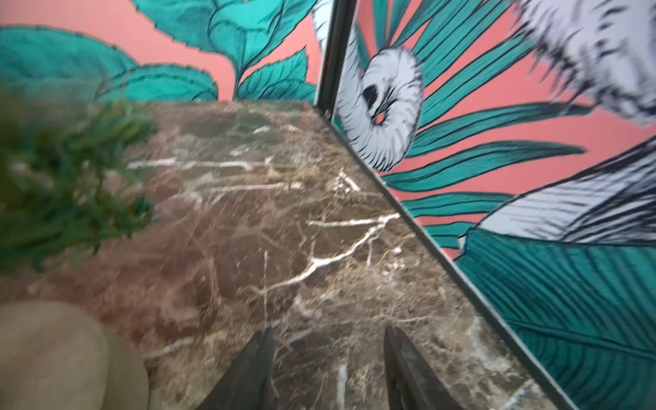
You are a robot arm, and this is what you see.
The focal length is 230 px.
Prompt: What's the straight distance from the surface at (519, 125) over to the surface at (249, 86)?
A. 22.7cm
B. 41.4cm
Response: B

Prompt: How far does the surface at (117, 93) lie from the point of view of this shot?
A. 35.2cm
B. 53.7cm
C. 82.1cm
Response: A

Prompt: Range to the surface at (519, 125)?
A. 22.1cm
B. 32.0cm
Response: A

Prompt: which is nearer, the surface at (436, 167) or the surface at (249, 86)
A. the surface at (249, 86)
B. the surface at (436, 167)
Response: B

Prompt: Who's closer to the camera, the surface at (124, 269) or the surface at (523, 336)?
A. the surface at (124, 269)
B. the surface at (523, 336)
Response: A

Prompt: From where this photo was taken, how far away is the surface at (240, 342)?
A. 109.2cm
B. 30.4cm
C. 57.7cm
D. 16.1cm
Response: D

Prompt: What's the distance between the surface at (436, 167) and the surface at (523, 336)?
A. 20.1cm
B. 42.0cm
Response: A

